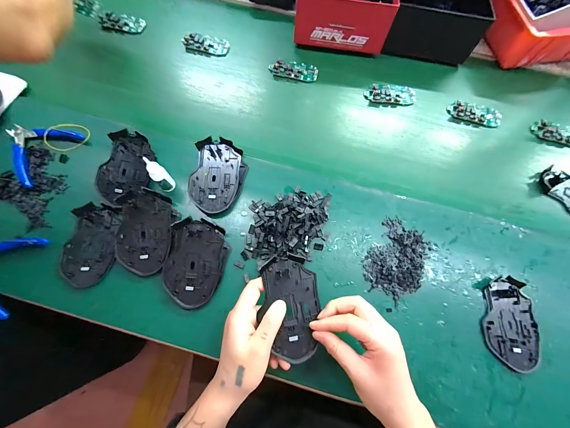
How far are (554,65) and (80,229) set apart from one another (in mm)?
965

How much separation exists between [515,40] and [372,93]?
29.6cm

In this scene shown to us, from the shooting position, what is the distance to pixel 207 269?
1.091 ft

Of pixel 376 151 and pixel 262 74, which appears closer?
pixel 376 151

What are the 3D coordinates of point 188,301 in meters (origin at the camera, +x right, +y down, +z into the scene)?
(-0.128, 0.116, 0.326)

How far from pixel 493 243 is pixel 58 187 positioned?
0.680 m

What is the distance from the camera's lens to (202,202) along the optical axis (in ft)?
1.227

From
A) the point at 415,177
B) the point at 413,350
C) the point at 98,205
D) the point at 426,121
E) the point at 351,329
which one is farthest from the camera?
the point at 426,121

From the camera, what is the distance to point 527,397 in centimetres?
30.9

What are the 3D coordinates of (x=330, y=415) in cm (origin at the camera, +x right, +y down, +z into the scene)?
(7.3, 32.2, 39.3)

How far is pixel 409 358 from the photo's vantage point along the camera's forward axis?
0.324m

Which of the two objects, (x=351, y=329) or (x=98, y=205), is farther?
(x=98, y=205)

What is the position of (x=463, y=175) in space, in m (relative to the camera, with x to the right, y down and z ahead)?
(0.315, -0.068, 0.435)

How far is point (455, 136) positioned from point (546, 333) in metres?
0.337

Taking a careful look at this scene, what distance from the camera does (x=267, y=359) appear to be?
26.3cm

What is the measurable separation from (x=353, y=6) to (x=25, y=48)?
19.27 inches

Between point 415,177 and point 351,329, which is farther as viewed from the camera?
point 415,177

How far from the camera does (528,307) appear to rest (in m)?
0.350

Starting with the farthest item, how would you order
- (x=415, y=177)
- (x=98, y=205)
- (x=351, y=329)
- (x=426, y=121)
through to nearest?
(x=426, y=121), (x=415, y=177), (x=98, y=205), (x=351, y=329)

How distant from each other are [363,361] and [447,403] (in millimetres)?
161

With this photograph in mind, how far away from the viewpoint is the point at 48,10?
0.263m

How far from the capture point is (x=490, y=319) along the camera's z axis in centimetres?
34.1

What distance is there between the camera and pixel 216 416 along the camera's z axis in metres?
0.255
